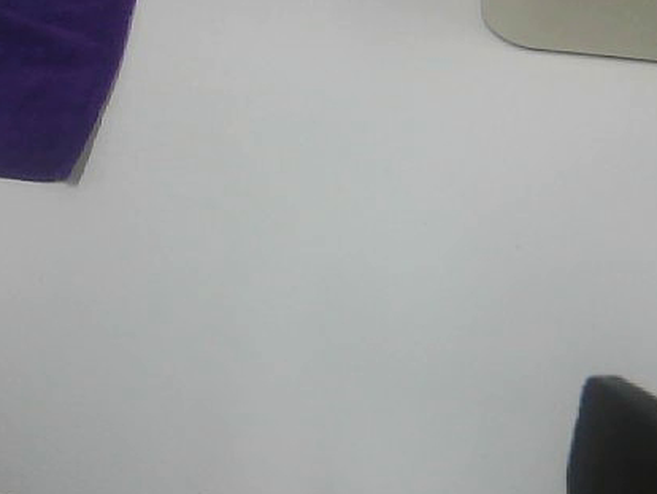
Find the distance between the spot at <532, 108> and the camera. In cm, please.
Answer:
Around 45.8cm
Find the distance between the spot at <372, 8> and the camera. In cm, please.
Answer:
Around 49.3cm
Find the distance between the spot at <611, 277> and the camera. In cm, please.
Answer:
Around 40.1cm
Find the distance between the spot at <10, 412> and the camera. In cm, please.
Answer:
Around 34.1cm
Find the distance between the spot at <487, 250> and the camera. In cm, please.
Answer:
Around 40.5cm
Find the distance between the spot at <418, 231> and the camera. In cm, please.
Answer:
Around 40.9cm
